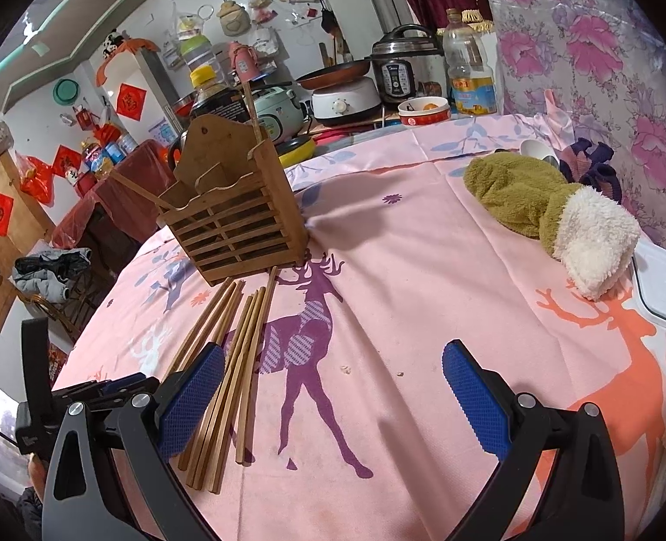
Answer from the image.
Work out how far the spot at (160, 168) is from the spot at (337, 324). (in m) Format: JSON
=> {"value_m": 2.202}
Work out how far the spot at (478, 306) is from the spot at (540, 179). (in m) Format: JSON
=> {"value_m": 0.139}
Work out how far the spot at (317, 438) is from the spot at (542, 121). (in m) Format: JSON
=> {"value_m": 0.625}
